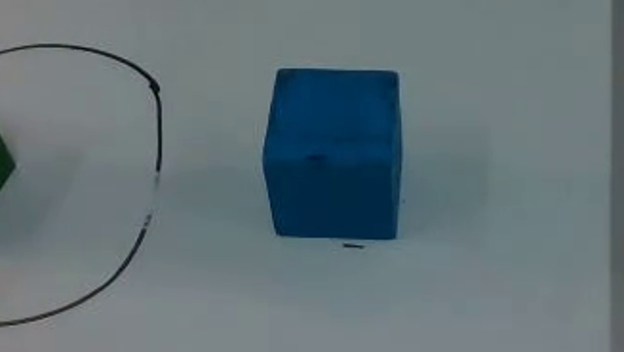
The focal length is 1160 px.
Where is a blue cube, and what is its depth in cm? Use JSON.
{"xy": [333, 145], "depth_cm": 42.8}
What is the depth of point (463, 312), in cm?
43.8
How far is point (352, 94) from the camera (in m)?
0.444
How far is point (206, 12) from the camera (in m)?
0.557
